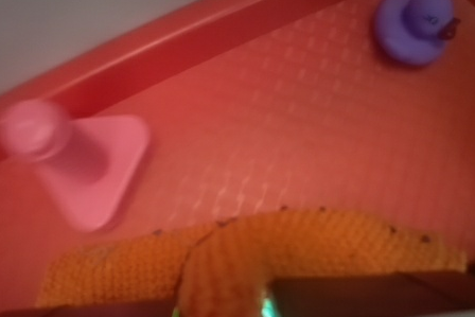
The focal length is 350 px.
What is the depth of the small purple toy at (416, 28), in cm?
13.8
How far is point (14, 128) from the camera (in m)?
0.092
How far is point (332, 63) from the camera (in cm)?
15.5
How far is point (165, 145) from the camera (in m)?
0.148
